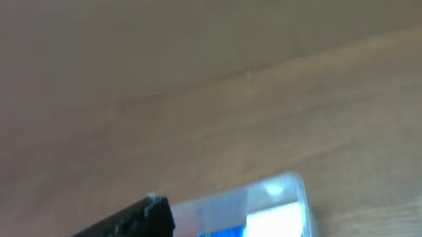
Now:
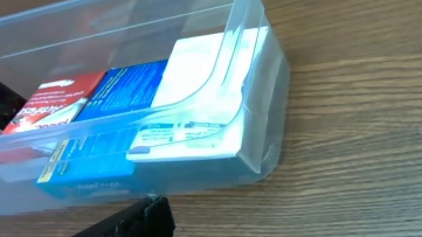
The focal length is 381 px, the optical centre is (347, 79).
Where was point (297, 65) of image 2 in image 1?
[321, 219]
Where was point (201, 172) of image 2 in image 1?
out of view
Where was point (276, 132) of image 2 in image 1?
out of view
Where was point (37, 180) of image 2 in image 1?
out of view
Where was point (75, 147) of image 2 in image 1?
out of view
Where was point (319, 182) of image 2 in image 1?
out of view
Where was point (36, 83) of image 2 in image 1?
out of view
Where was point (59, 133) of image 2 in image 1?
out of view
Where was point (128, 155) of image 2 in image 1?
out of view
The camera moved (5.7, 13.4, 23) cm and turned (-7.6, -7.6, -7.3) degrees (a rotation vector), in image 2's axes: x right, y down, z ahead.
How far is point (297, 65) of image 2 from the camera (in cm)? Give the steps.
In image 1: (321, 219)
Lens distortion: small
With the camera's turn undone = (321, 219) rotated by (7.6, 7.6, 7.3) degrees = (358, 163)
Shift in y = 163 - 65 = 98 px
Pixels from centre = 163 - 79 = 84 px
Depth = (focal length × move down - pixels from centre × move ahead) / shift = (381 × 13.4 - 84 × 23) / 98 = (5105.4 - 1932) / 98 = 3173.4 / 98 = 32.4 cm
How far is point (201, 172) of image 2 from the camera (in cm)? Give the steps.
In image 1: out of view, so can't triangulate
Depth ≈ 24.6 cm
